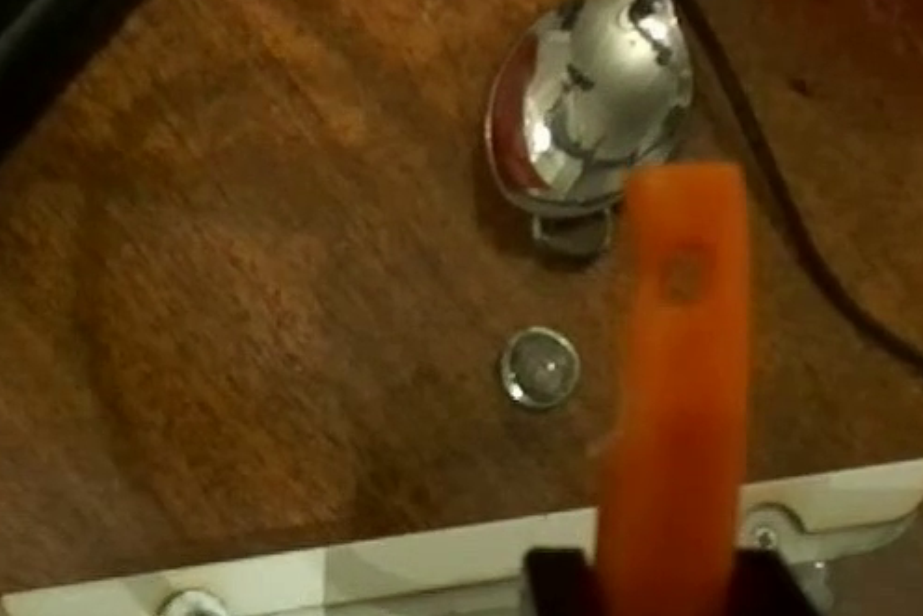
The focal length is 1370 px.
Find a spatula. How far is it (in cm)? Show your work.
Location: (680, 438)
Endpoints: (604, 473), (743, 485)
Size in the image = √((743 − 604)² + (485 − 473)²) = 140 px
Physical size ≈ 1.5 cm
Distance from the camera = focal length × physical size / size in the image = 1370 × 1.5 / 140 = 14.7 cm
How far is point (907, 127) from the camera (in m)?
0.334
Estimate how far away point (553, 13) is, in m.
0.313
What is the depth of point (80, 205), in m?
0.319
